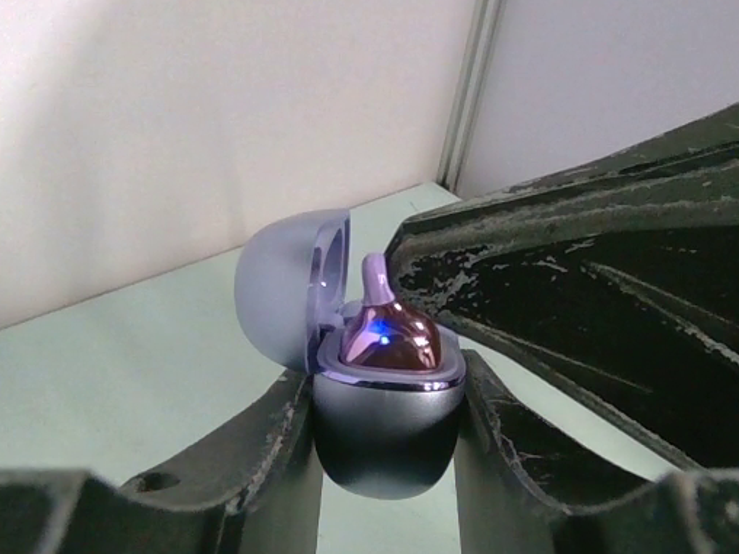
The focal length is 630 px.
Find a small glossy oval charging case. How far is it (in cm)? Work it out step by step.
Pixel: (381, 359)
Endpoints: (283, 220), (436, 481)
Span in pixels = √((436 − 283)² + (481 − 220)²) = 303 px
Real span ≈ 5.5 cm
Depth = focal length × real span ÷ span in pixels = 630 × 5.5 ÷ 303 = 11.4 cm
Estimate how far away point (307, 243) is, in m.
0.110
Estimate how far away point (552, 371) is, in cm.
11.8
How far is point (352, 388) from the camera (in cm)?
10.5
